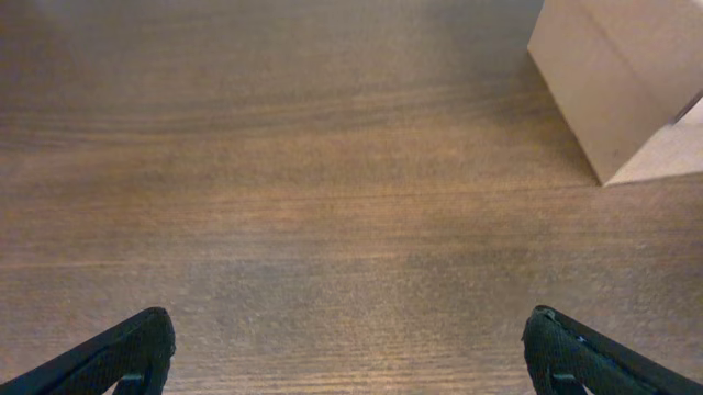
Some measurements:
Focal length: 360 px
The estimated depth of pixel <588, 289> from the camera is 19.0 cm.
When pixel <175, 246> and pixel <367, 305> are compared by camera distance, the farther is pixel <175, 246>.
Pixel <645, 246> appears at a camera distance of 19.8 cm.
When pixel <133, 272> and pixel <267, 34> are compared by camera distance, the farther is pixel <267, 34>.
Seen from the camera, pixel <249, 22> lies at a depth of 33.9 cm.
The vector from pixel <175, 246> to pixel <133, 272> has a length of 2.9 cm.
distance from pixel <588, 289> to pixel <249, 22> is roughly 34.6 cm
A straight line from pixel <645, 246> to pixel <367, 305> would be 16.0 cm long.
